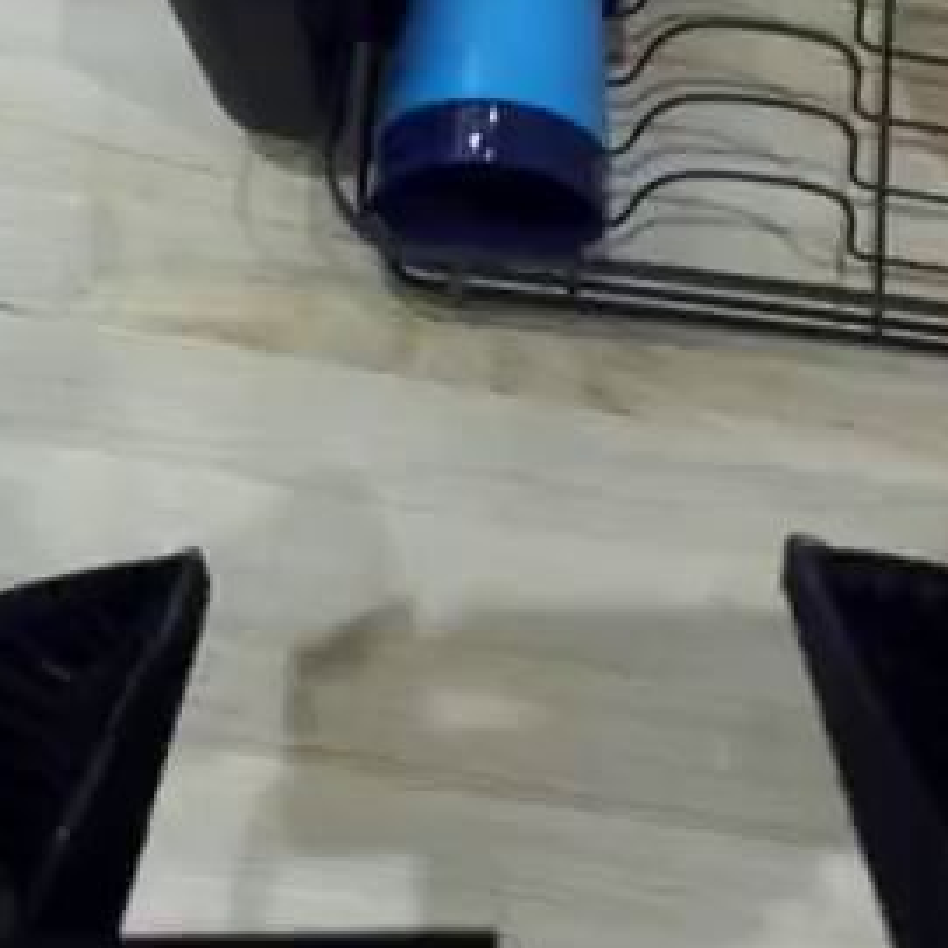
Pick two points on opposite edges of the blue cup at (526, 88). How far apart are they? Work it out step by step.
True span ~ 6.5 cm
Opposite edges: (390, 80), (603, 94)
Span in the image = sqrt((603 - 390)**2 + (94 - 80)**2) = 213 px
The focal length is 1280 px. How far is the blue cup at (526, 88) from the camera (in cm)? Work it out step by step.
Distance from the camera = focal length * true span / span in the image = 1280 * 6.5 / 213 = 39.1 cm
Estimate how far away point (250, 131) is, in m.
0.468
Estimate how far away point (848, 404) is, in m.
0.464
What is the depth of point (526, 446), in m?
0.453
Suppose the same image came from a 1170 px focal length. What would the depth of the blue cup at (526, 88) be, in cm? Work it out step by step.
Distance from the camera = focal length * true span / span in the image = 1170 * 6.5 / 213 = 35.7 cm
